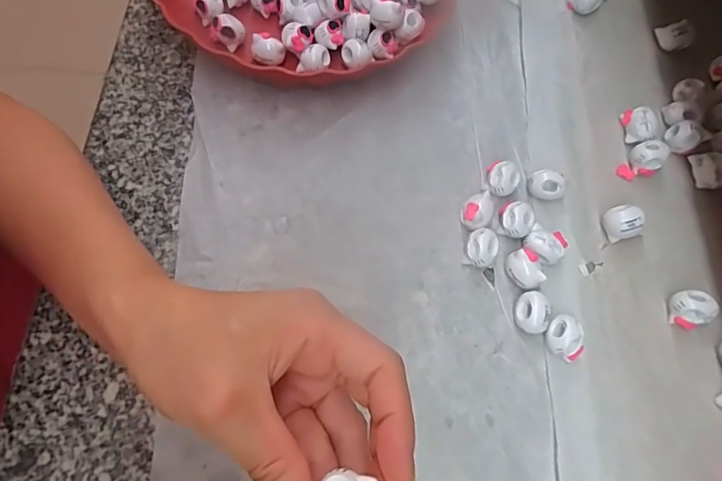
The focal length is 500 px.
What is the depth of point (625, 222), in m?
0.32
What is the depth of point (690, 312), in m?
0.30
